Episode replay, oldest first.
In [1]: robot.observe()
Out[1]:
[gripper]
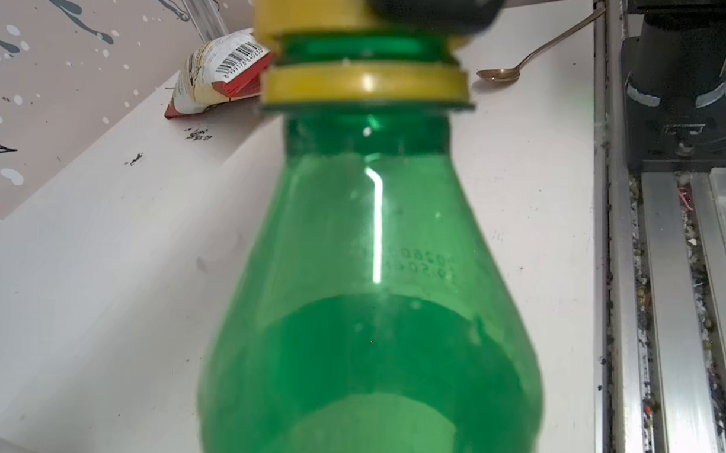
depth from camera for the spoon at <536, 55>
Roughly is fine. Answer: 0.47 m.
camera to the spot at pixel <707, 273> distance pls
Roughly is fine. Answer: 0.24 m.
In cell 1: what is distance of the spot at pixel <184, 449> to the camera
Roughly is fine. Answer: 0.25 m.
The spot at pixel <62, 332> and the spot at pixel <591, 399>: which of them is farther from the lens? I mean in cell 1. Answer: The spot at pixel <62, 332>.
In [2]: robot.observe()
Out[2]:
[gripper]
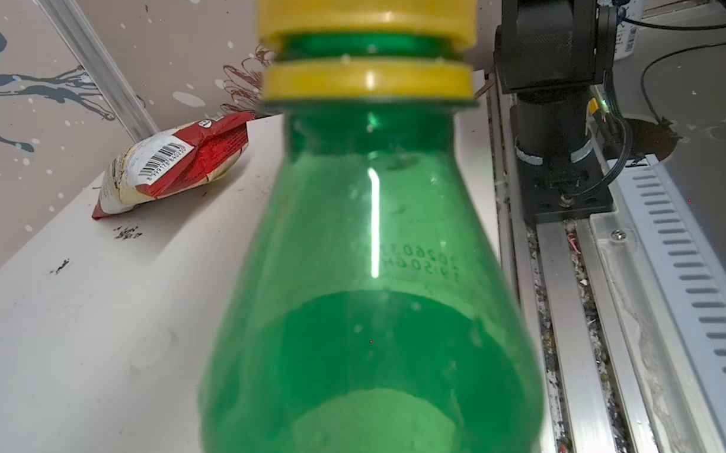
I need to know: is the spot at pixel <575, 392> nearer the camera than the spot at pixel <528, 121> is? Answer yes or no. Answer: Yes.
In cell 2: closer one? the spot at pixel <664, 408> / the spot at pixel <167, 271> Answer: The spot at pixel <664, 408>.
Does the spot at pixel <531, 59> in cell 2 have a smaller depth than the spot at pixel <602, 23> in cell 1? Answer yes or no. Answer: Yes.
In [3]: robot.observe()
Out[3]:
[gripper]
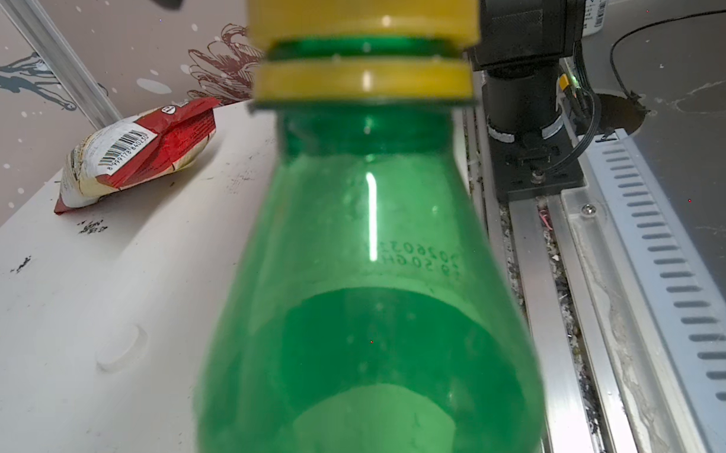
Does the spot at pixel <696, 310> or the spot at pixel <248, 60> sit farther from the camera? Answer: The spot at pixel <248, 60>.
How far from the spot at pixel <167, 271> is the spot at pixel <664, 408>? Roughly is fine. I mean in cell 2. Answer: 0.47 m.
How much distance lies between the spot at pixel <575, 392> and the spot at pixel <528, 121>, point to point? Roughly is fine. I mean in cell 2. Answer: 0.23 m.
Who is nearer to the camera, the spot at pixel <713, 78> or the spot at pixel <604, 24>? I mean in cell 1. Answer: The spot at pixel <713, 78>.
